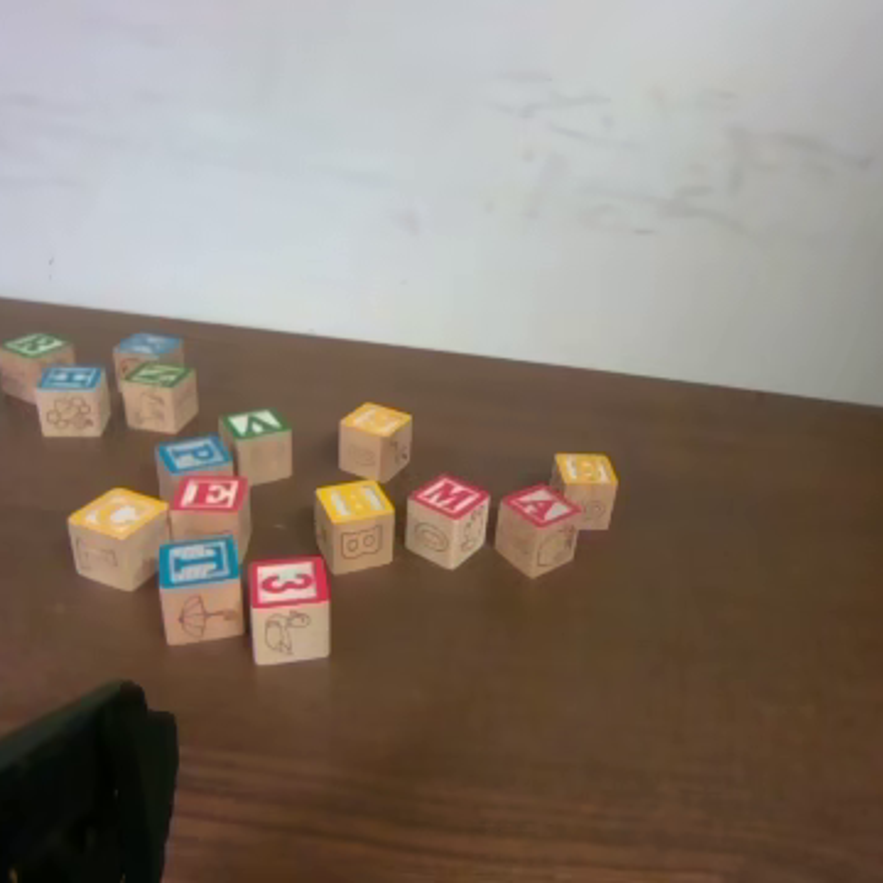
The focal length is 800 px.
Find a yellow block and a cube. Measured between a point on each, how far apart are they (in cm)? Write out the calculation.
Yellow block: at (351, 501), depth ≈ 38.3 cm
Cube: at (450, 504), depth ≈ 39.2 cm
Difference in the image plane ≈ 4.6 cm
Depth difference = 39.2 - 38.3 = 0.9 cm
Distance = √(difference in the image plane² + depth difference²) = √(4.6² + 0.9²) = 4.7 cm
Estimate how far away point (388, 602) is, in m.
0.368
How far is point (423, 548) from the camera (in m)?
0.399
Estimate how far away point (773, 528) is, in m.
0.471
